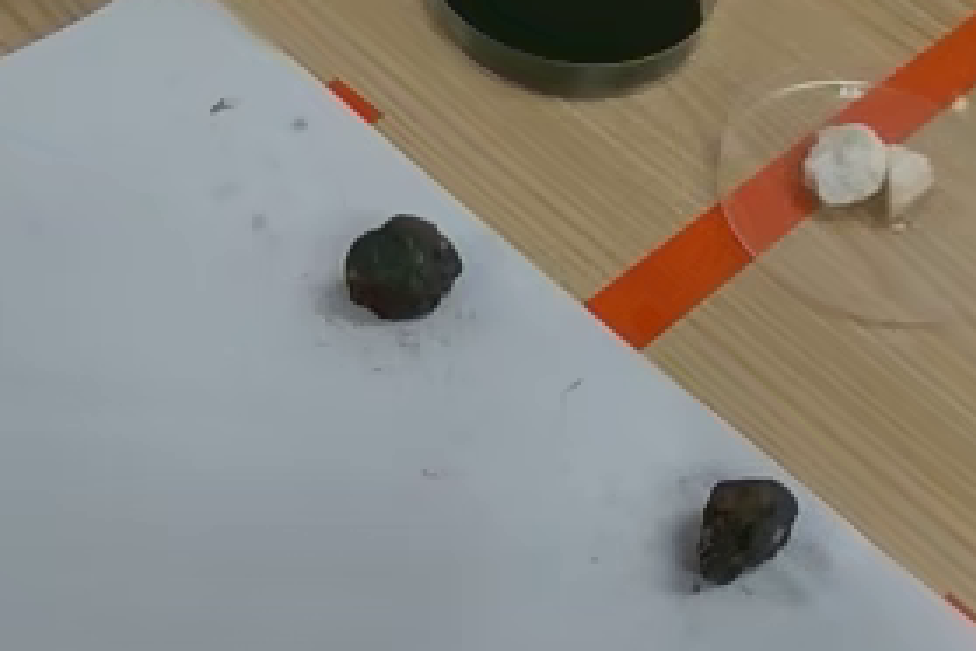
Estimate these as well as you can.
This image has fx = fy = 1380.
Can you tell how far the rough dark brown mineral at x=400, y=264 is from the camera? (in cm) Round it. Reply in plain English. The camera is separated from the rough dark brown mineral at x=400, y=264 by 33 cm.
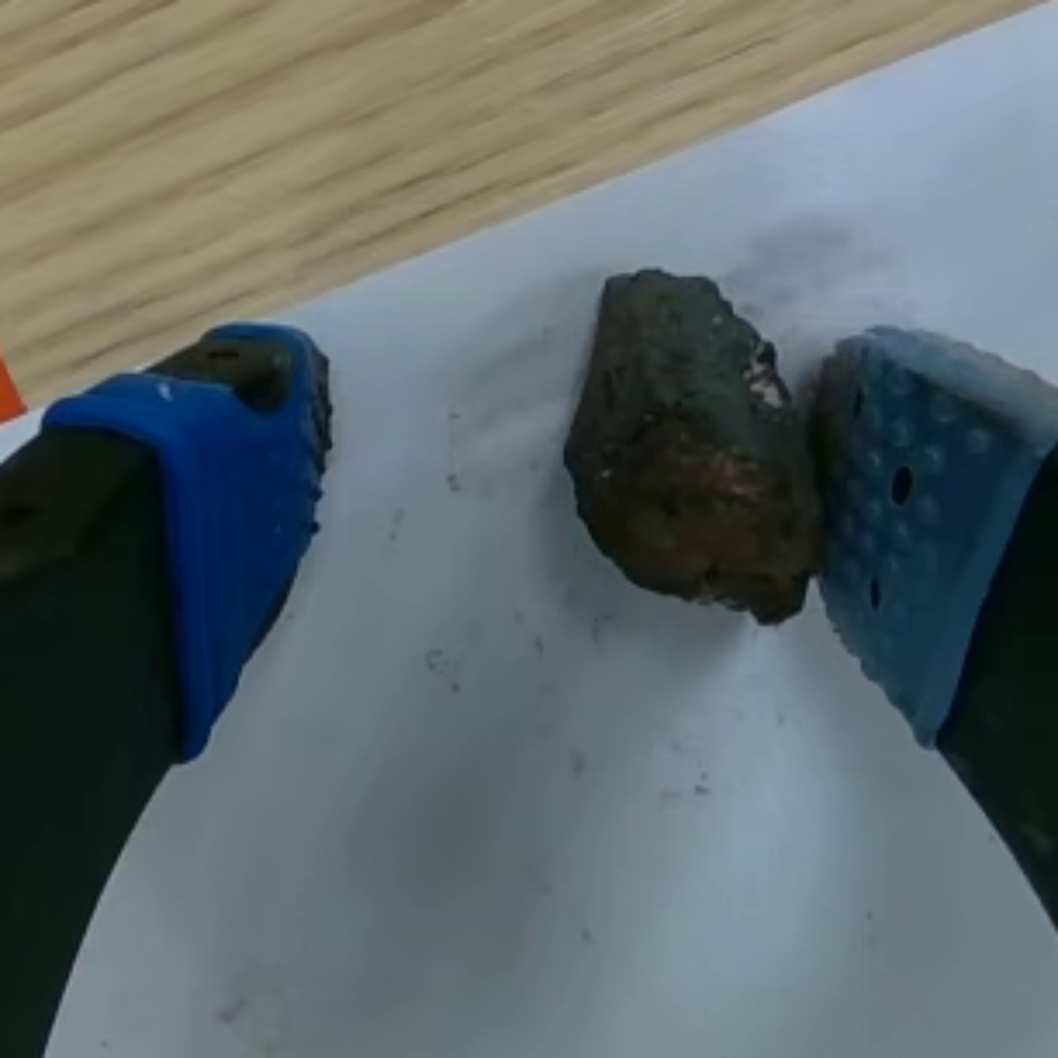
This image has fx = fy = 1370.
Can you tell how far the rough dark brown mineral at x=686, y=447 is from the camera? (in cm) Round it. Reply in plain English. The camera is separated from the rough dark brown mineral at x=686, y=447 by 10 cm.
